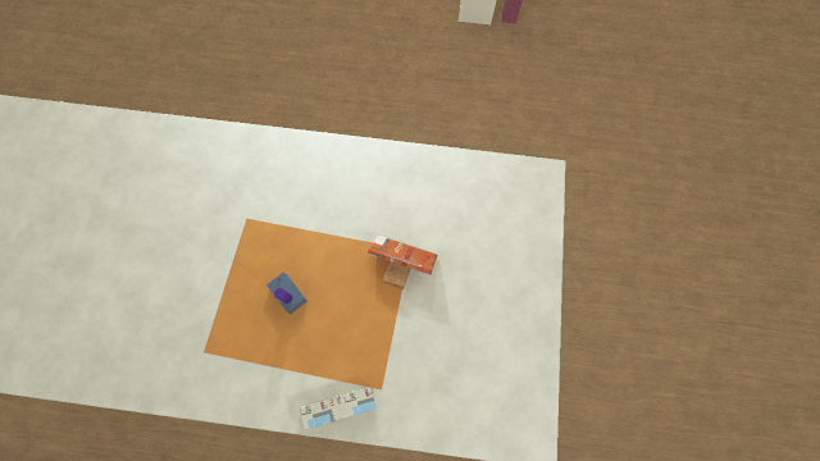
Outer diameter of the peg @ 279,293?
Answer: 2.2 cm.
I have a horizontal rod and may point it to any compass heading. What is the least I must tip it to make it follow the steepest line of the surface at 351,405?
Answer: 0°.
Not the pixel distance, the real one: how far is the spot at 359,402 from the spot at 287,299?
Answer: 25.2 cm.
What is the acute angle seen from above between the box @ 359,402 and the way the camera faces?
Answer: 74°.
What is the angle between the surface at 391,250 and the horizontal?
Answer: 45°.
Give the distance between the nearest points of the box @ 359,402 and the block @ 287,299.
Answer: 18.8 cm.
